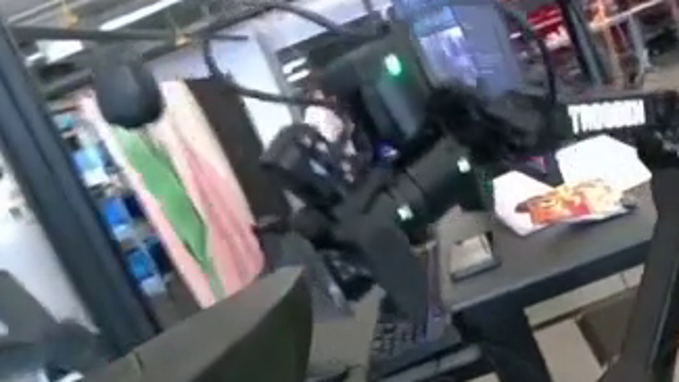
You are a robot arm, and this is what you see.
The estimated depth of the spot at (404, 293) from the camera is 40.9 centimeters.
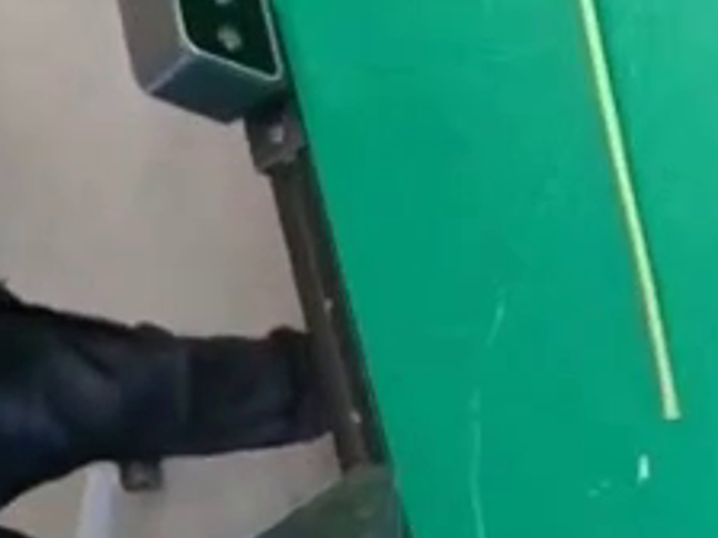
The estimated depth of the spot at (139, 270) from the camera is 171.7 centimeters.
